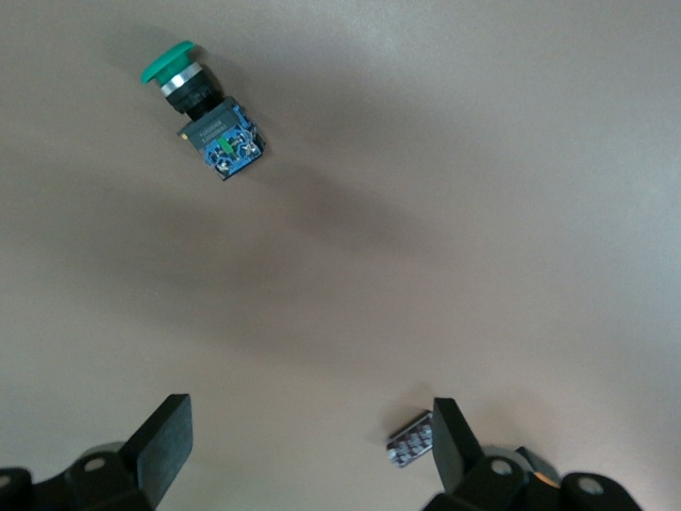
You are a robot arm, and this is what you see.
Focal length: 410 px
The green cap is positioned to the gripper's left.
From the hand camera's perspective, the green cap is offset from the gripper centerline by 6.4 inches up.
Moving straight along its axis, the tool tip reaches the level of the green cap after 3.6 inches.
